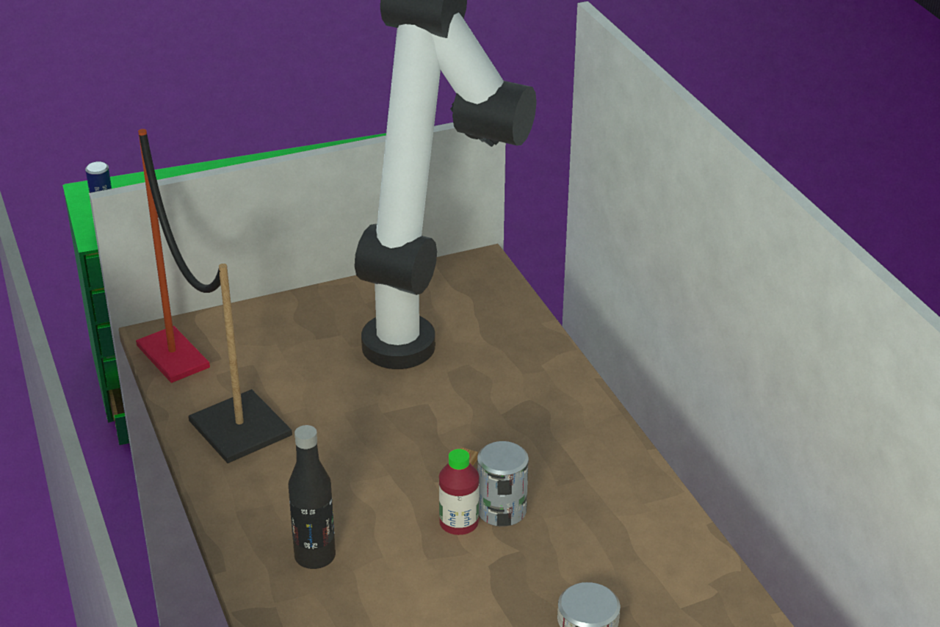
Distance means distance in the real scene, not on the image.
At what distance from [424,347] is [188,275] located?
422mm

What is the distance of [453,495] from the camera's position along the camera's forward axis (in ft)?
7.366

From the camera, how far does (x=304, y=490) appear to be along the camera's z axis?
2.148 metres

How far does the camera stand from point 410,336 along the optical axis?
102.67 inches

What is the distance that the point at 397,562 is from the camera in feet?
7.361

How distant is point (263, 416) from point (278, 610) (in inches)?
16.15

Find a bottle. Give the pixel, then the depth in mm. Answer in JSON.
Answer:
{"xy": [459, 494], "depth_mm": 2242}

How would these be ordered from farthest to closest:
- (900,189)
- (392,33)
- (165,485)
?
(392,33)
(900,189)
(165,485)

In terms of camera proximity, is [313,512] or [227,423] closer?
[313,512]

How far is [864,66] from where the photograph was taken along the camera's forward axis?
17.879ft

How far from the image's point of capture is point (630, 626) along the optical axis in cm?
214.4

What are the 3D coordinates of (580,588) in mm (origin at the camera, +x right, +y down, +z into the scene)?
(153, 381, 2154)

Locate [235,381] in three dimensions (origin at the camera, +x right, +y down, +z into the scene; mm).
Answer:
(-365, 106, 2419)

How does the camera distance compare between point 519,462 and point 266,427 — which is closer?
point 519,462

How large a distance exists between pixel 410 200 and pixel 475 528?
54.0 cm

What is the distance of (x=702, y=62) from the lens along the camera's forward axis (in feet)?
17.940

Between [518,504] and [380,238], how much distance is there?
0.511 metres

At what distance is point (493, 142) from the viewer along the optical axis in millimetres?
2668
